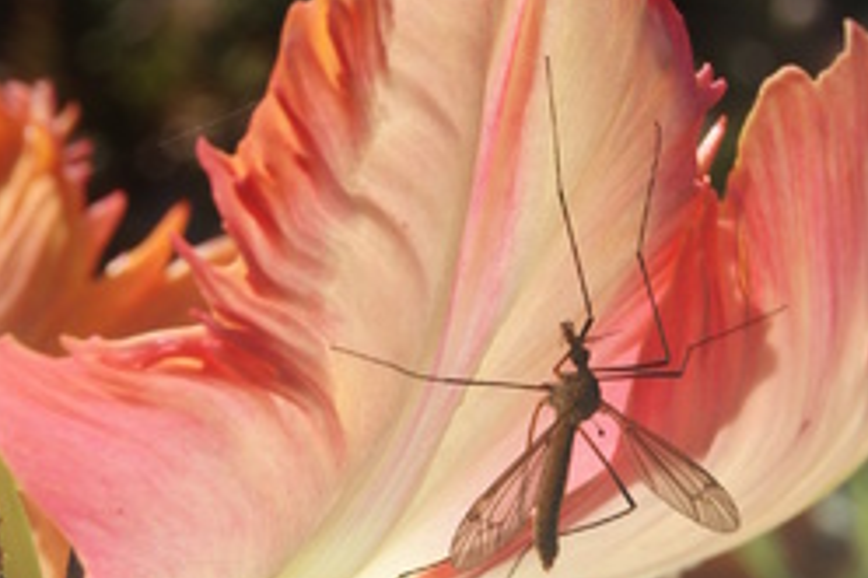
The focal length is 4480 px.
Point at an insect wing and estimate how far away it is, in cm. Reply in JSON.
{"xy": [502, 509], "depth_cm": 29.2}
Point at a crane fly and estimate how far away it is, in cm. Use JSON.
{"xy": [575, 415], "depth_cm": 29.0}
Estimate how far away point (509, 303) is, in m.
0.302
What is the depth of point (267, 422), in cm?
29.4
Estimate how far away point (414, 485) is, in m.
0.301
